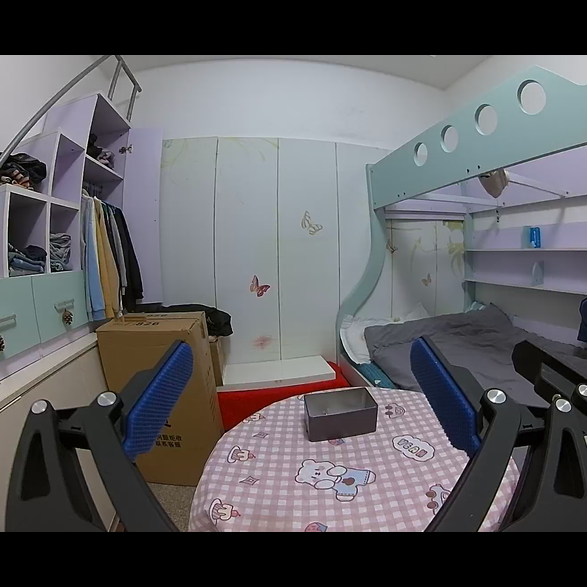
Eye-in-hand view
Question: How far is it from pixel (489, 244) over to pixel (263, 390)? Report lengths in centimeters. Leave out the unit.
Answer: 186

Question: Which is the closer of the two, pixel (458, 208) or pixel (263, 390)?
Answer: pixel (263, 390)

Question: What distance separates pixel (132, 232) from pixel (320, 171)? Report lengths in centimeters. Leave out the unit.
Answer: 125

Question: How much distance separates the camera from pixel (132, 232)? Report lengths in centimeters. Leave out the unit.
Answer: 144

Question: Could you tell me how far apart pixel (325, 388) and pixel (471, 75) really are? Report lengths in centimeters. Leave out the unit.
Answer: 266

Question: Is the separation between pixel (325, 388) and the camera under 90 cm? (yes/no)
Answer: No

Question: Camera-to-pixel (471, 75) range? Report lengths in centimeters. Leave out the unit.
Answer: 140

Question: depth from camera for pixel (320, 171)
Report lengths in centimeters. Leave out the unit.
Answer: 168

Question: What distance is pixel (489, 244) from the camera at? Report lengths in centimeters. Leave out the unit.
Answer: 168

